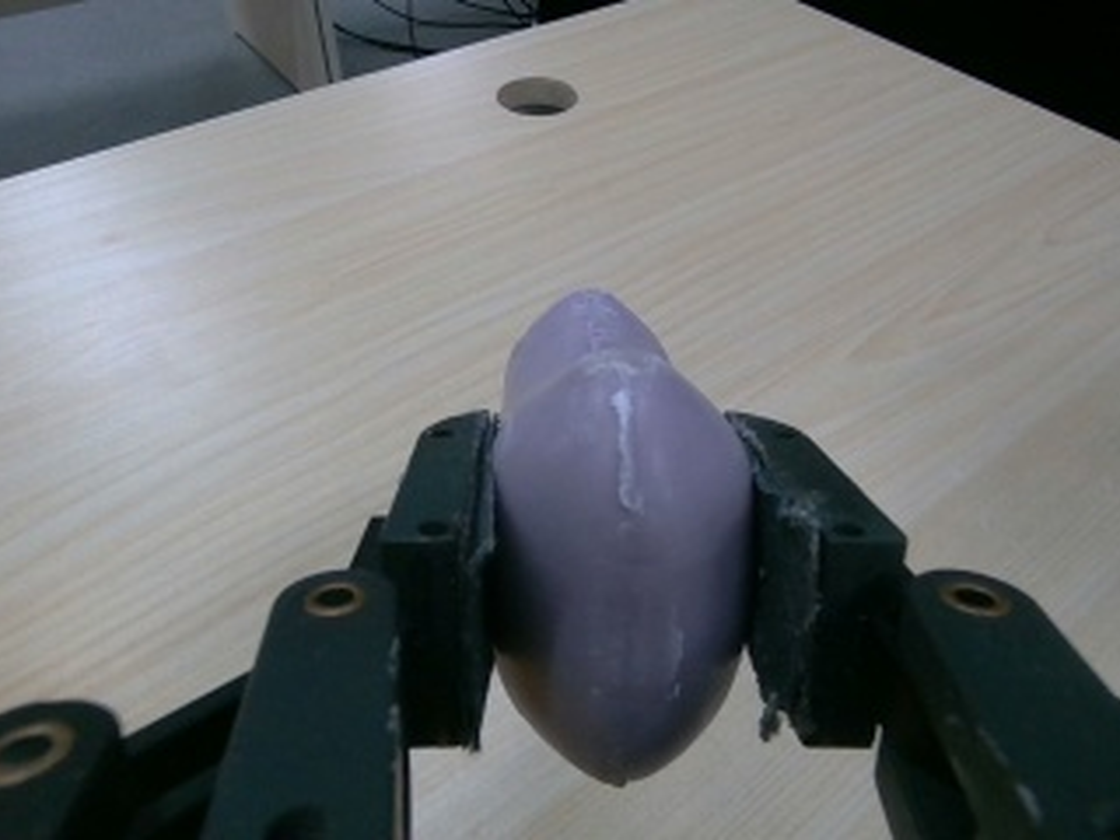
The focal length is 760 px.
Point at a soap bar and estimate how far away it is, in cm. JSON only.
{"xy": [621, 582], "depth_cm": 7.6}
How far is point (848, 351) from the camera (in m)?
0.330
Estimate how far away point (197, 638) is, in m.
0.233
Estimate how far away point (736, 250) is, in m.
0.377
